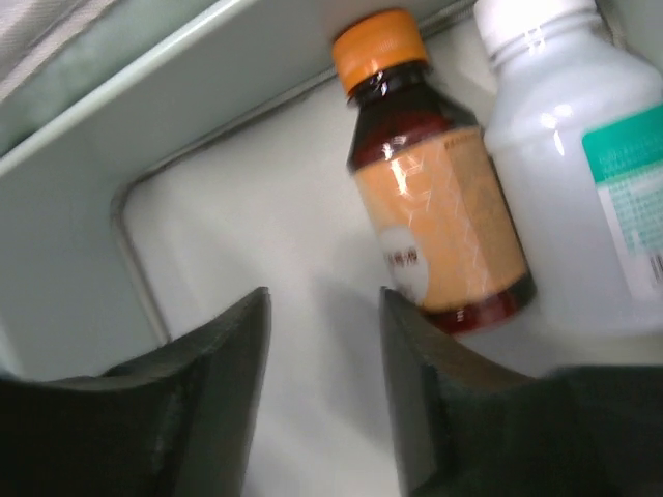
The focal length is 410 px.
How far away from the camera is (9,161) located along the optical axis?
136mm

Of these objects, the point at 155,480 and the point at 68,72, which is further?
the point at 68,72

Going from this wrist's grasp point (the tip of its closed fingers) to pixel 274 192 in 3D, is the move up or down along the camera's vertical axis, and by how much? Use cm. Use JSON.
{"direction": "up", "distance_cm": 4.3}

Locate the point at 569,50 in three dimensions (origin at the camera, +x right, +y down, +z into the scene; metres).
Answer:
(0.057, -0.049, 0.100)

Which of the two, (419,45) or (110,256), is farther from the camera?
(110,256)

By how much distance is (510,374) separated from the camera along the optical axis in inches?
2.84

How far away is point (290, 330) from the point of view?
19.9 centimetres

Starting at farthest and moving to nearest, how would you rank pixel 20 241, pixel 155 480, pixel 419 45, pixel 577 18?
1. pixel 20 241
2. pixel 419 45
3. pixel 577 18
4. pixel 155 480

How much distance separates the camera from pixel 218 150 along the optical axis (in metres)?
0.190

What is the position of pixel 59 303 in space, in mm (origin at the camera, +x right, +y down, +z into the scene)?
(-130, 27, 187)

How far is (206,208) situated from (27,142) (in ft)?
0.265

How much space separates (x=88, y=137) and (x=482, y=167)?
0.434 ft

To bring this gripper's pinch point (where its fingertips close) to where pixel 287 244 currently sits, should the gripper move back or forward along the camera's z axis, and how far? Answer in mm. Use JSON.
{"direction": "forward", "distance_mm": 39}

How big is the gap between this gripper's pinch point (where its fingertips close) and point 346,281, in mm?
33

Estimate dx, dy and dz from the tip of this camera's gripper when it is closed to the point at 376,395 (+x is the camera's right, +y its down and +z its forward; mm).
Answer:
(22, 51, 39)

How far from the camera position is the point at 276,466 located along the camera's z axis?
8.78 inches

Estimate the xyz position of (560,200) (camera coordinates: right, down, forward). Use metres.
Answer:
(0.058, -0.012, 0.105)

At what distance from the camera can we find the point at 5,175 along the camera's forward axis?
14.5cm

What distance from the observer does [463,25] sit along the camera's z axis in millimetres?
140

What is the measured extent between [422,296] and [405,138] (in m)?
0.048

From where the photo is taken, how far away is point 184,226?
208mm

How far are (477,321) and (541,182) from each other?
1.73 inches

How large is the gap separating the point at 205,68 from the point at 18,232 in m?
0.122

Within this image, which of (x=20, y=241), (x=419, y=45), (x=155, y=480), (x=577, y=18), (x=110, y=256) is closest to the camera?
(x=155, y=480)

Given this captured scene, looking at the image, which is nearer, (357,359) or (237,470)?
(237,470)

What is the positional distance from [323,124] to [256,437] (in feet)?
0.558

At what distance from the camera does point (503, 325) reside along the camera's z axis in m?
0.160
